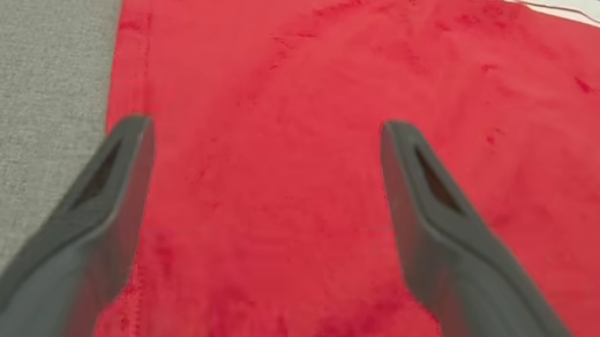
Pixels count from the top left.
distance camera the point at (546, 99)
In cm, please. Approximately 32.3 centimetres.
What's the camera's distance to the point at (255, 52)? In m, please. 0.294 metres.
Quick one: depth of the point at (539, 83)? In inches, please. Roughly 13.3 inches from the viewpoint.
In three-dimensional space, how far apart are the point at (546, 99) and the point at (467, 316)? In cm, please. My estimate is 27.9 centimetres.
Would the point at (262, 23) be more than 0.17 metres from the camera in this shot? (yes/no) yes
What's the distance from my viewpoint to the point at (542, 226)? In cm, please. Its depth is about 25.6 centimetres.
